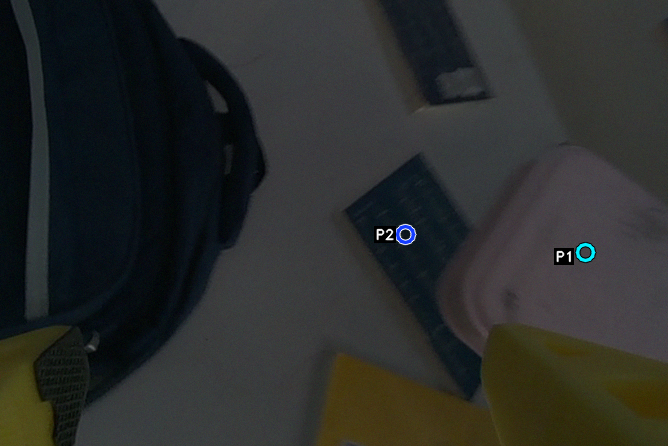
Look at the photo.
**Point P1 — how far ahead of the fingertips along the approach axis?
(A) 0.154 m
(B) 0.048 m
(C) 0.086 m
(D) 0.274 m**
(C) 0.086 m

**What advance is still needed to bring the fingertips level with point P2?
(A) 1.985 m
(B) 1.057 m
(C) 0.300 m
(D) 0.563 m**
(C) 0.300 m

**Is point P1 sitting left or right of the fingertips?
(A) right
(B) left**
(A) right

